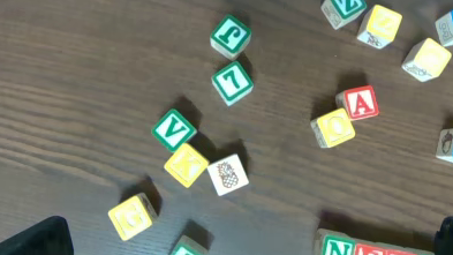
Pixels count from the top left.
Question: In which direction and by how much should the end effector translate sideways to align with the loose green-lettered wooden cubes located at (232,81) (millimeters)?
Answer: Left: 16 mm

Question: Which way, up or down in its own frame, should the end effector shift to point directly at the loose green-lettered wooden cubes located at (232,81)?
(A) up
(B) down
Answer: B

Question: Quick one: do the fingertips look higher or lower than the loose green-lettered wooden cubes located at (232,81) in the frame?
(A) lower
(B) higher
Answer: A

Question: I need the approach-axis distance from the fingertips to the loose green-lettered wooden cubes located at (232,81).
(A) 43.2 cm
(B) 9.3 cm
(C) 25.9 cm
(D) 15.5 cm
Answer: C

